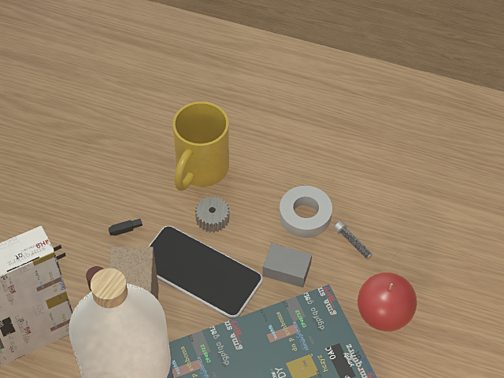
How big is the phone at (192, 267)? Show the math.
Real size ≈ 14.3 cm
Edges: (150, 244), (251, 299)
Apparent size = √((251 − 150)² + (299 − 244)²) = 115 px
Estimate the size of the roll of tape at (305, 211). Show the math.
Real size ≈ 6.4 cm
Edges: (279, 211), (331, 211)
Apparent size = 331 − 279 = 52 px
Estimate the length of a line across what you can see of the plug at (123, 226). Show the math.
Real size ≈ 4.1 cm
Edges: (109, 231), (141, 222)
Apparent size = √((141 − 109)² + (231 − 222)²) = 33 px
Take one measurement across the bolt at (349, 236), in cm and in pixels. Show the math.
Real size ≈ 6.0 cm
Edges: (336, 223), (370, 257)
Apparent size = √((370 − 336)² + (257 − 223)²) = 48 px
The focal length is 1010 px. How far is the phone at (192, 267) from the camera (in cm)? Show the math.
Depth = focal length × real size / apparent size = 1010 × 14.3 / 115 = 125.6 cm
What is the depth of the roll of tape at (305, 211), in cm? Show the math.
Depth = focal length × real size / apparent size = 1010 × 6.4 / 52 = 124.3 cm
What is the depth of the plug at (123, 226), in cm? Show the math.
Depth = focal length × real size / apparent size = 1010 × 4.1 / 33 = 125.5 cm
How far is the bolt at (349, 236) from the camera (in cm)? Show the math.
Depth = focal length × real size / apparent size = 1010 × 6.0 / 48 = 126.2 cm
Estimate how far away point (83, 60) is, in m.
1.406
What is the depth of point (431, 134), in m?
1.339
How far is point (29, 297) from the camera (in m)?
1.065
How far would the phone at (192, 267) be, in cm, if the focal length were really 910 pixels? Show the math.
Depth = focal length × real size / apparent size = 910 × 14.3 / 115 = 113.2 cm
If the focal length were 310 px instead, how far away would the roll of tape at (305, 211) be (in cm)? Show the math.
Depth = focal length × real size / apparent size = 310 × 6.4 / 52 = 38.2 cm
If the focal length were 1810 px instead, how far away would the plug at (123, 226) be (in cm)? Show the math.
Depth = focal length × real size / apparent size = 1810 × 4.1 / 33 = 224.9 cm
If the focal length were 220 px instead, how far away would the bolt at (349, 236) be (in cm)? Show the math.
Depth = focal length × real size / apparent size = 220 × 6.0 / 48 = 27.5 cm
